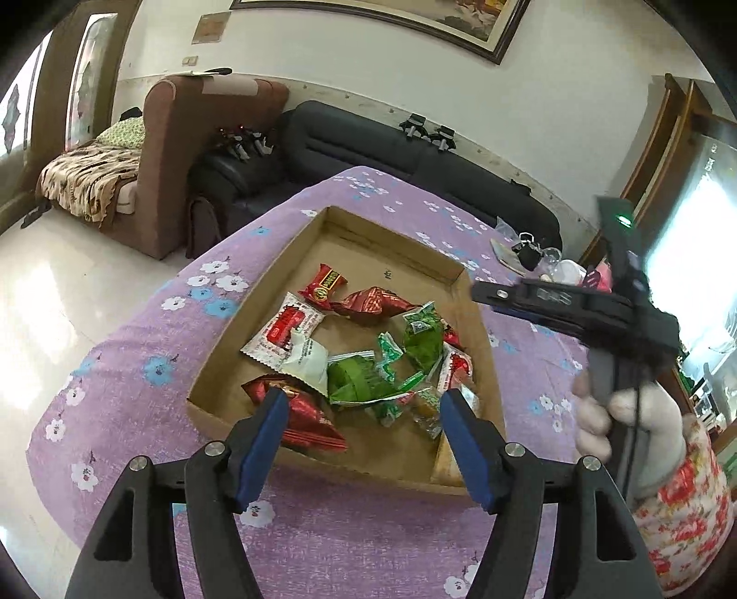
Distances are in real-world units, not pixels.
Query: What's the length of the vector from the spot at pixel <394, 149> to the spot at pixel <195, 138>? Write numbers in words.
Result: one thousand twelve millimetres
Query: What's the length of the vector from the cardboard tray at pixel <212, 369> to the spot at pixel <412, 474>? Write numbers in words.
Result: one hundred forty-eight millimetres
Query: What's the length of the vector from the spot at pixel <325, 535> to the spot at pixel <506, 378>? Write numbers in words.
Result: two hundred fifty-six millimetres
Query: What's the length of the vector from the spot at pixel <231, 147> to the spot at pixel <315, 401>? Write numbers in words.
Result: one thousand three hundred twelve millimetres
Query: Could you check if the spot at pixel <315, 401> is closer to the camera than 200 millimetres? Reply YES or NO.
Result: YES
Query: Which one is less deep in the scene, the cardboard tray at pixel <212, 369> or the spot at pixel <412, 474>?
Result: the cardboard tray at pixel <212, 369>
